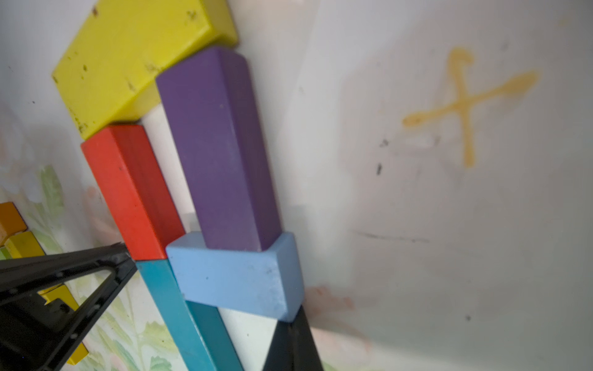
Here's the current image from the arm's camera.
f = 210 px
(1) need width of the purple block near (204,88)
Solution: 3.0 cm
